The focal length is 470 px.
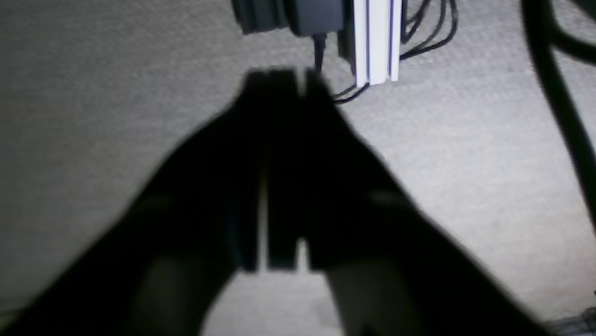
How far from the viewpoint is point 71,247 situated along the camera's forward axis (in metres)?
0.979

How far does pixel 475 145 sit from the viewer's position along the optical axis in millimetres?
875

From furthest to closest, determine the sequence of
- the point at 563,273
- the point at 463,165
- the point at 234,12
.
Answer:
the point at 563,273, the point at 463,165, the point at 234,12

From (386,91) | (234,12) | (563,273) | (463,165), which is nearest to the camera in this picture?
(234,12)

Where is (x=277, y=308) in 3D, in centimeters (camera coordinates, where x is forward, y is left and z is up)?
(128.4, 5.6, -38.0)

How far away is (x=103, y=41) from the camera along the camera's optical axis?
24.72 inches

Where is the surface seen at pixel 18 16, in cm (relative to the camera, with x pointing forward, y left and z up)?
(58.9, 36.7, 19.8)

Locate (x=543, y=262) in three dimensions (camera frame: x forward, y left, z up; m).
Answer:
(1.225, -0.627, -0.241)

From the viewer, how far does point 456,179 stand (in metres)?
0.943

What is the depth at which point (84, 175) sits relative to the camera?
0.819 m

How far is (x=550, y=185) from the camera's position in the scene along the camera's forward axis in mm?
989

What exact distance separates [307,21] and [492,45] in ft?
1.038

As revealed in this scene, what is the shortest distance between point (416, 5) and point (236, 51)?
26.3cm

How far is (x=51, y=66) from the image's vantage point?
0.649 meters

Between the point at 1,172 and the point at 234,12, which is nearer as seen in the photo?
the point at 234,12

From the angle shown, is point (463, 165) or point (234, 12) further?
point (463, 165)

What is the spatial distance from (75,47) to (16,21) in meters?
0.077

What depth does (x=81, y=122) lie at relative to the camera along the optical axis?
28.78 inches

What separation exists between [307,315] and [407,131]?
2.319ft

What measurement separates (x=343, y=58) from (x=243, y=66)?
14.8 cm

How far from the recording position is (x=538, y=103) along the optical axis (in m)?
0.814

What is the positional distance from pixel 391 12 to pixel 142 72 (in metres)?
0.361
